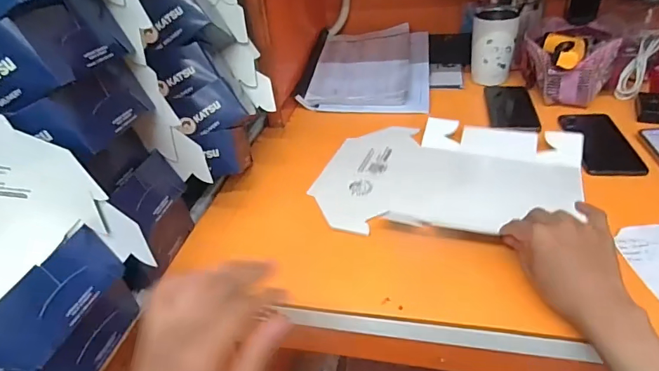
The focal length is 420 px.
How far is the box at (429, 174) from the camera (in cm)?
59.0
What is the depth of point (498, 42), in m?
0.770
